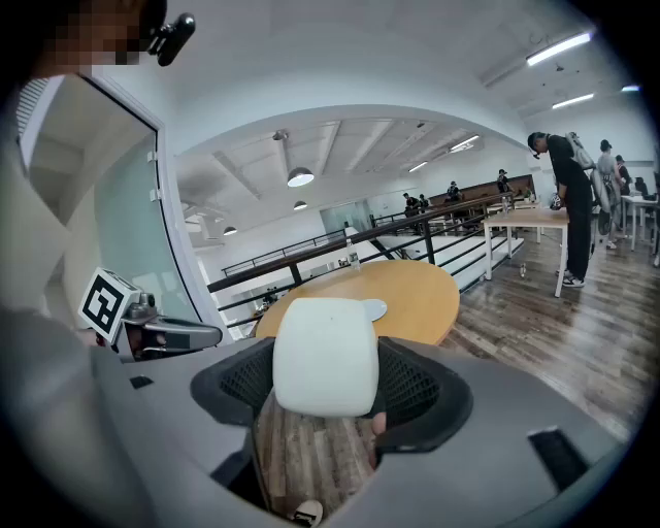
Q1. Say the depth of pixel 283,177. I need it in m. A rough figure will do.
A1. 5.3

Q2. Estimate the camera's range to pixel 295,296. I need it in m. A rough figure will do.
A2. 1.0

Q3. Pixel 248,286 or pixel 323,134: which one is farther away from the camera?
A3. pixel 248,286

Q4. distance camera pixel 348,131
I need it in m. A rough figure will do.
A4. 3.7

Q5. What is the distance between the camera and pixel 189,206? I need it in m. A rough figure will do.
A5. 3.6

